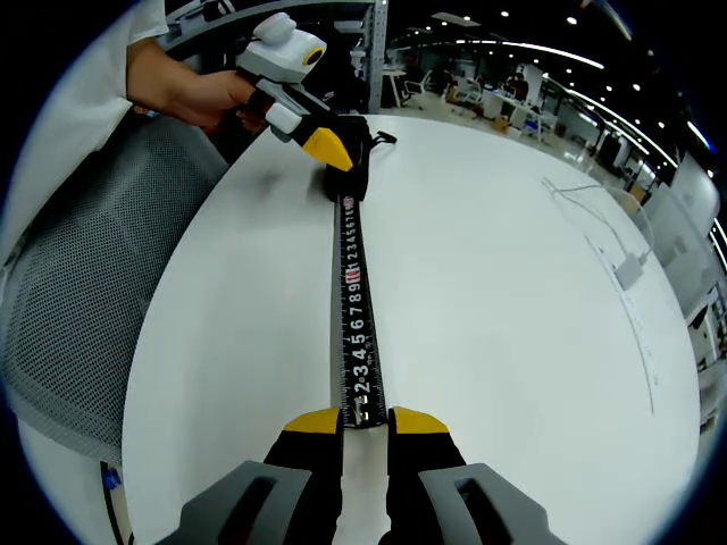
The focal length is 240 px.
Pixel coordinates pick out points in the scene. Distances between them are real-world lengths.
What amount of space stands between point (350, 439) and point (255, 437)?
0.059m

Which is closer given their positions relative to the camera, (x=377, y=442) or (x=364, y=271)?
(x=377, y=442)

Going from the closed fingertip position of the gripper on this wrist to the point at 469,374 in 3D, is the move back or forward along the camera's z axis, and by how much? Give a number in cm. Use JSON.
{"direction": "forward", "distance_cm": 2.1}

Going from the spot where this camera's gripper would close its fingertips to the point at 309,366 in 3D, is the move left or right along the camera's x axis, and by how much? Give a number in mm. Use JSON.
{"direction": "left", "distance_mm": 40}

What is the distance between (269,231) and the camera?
20.7 centimetres

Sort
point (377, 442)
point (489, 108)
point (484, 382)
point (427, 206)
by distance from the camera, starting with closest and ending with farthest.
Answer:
1. point (377, 442)
2. point (484, 382)
3. point (427, 206)
4. point (489, 108)

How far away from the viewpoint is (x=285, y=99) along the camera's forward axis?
17.7cm

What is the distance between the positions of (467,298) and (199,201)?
0.369m

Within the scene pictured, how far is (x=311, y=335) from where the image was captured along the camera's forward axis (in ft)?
0.512

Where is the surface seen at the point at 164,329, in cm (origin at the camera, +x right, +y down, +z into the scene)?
(-16.6, 3.4, 14.3)

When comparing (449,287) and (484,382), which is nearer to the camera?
(484,382)

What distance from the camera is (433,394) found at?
0.456 ft

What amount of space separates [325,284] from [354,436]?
10.9cm

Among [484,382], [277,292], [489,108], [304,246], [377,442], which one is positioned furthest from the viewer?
[489,108]

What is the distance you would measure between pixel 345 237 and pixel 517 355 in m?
0.171

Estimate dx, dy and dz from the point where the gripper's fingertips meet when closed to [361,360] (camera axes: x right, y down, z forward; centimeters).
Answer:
(-0.7, -2.0, 1.0)

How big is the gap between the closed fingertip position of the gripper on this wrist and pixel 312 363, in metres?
0.045

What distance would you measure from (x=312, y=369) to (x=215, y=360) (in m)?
0.071

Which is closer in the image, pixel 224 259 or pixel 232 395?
pixel 232 395

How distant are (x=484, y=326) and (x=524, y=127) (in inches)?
182.40

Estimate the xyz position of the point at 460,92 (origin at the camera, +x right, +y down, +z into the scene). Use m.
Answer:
(1.703, -3.557, 3.038)

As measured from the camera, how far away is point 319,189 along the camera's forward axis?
9.89 inches

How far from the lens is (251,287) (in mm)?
172

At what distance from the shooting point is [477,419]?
0.424 ft

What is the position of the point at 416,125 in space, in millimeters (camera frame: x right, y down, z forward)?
(103, -340, 411)

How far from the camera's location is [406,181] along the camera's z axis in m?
0.269

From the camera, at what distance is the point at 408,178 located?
0.272 meters
